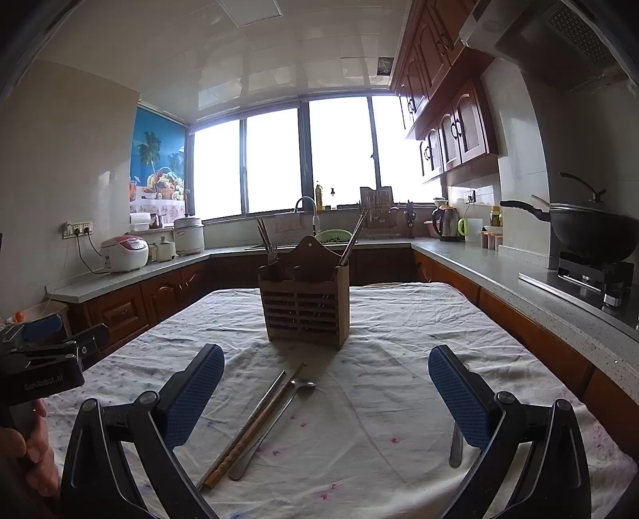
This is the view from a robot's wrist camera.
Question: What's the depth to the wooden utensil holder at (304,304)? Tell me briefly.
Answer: That's 0.409 m.

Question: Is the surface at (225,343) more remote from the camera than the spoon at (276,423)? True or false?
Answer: True.

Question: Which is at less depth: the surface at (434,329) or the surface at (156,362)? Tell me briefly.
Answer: The surface at (156,362) is closest.

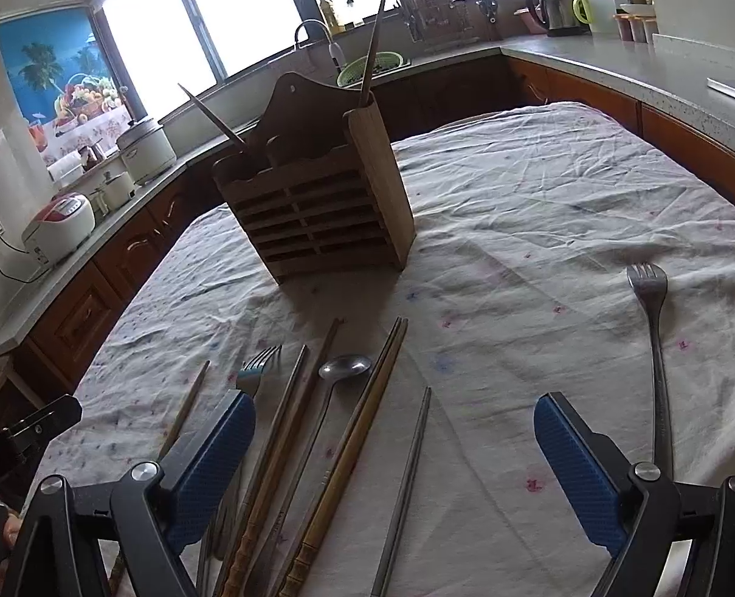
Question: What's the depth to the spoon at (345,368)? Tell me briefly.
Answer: That's 0.251 m.

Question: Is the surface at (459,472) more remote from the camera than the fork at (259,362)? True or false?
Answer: False.

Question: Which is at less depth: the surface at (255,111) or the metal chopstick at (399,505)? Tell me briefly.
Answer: The metal chopstick at (399,505) is closest.

